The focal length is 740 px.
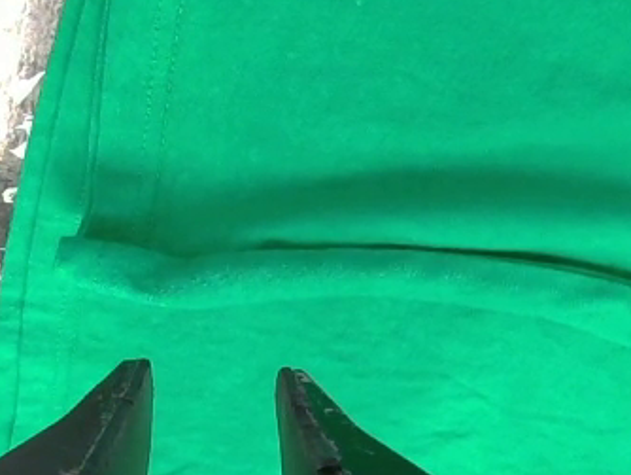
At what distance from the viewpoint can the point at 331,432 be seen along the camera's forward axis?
10.3cm

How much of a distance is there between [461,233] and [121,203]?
112mm

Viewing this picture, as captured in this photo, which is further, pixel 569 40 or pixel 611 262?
pixel 611 262

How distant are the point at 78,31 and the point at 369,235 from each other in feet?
0.358

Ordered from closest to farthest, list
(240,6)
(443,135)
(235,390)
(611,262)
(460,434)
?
1. (240,6)
2. (443,135)
3. (611,262)
4. (235,390)
5. (460,434)

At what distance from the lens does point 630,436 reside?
333 millimetres

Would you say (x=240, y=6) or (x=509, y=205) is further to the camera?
(x=509, y=205)

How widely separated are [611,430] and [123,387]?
269 mm

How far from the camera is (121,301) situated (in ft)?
0.875

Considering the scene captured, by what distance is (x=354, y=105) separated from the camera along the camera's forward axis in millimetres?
230

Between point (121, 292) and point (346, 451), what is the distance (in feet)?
0.436

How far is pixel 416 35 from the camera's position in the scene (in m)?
0.220

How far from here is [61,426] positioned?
0.326 ft

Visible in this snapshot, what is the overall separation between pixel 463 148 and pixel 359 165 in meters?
0.033

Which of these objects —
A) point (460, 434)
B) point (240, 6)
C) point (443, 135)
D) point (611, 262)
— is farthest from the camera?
point (460, 434)

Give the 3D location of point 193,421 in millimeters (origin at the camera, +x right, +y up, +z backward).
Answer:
(-52, -78, -306)

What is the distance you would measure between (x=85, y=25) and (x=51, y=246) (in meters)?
0.079

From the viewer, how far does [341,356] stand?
0.292m

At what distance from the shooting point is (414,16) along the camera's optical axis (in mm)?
217

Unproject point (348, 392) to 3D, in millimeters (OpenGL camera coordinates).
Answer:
(13, -64, -303)

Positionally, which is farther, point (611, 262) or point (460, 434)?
point (460, 434)

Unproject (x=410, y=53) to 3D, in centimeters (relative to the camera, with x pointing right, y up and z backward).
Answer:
(2.7, 5.3, -22.3)

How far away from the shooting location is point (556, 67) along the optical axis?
0.229 meters
